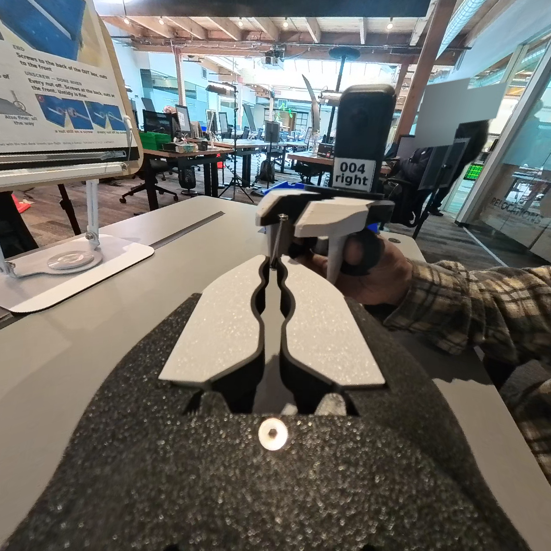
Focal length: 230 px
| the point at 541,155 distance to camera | 258.7 cm |
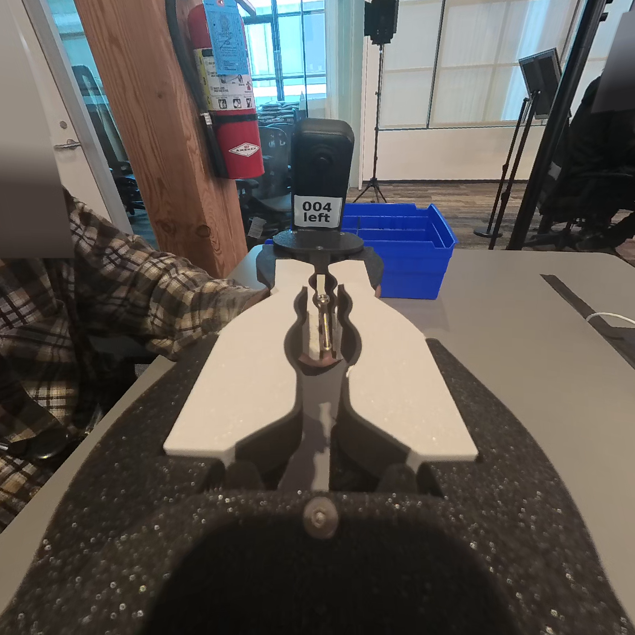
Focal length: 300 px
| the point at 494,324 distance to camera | 42.8 cm |
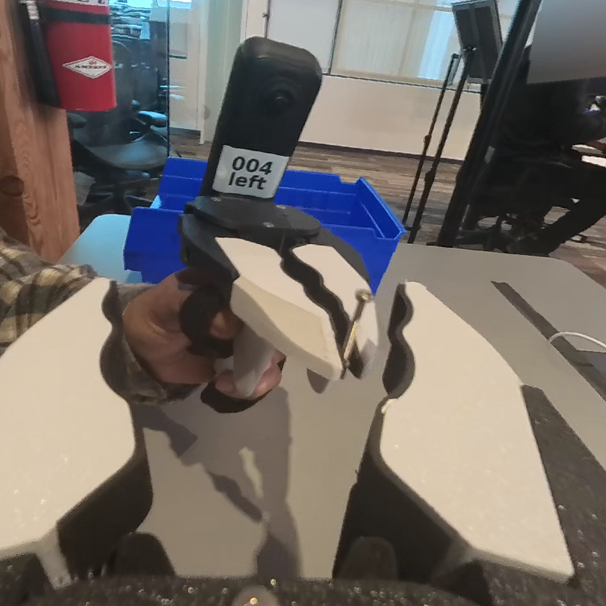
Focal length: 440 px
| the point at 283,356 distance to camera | 24.5 cm |
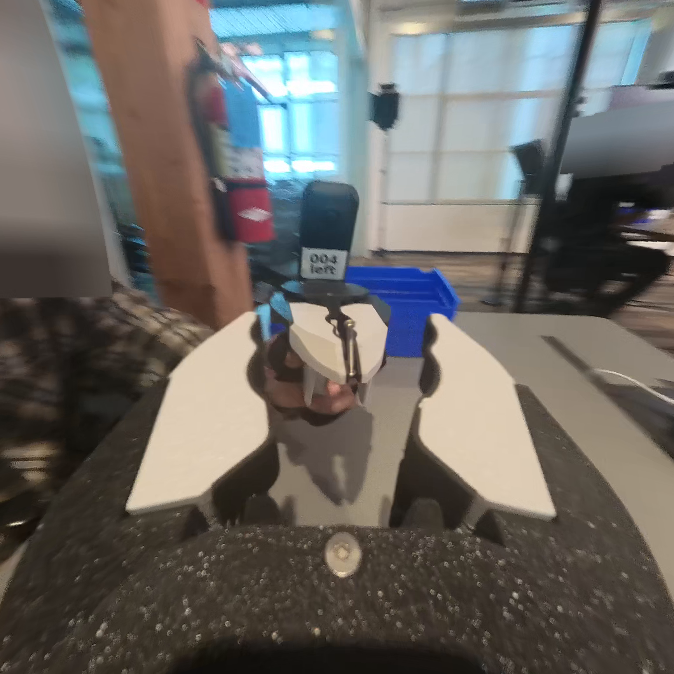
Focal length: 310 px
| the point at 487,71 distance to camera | 391.2 cm |
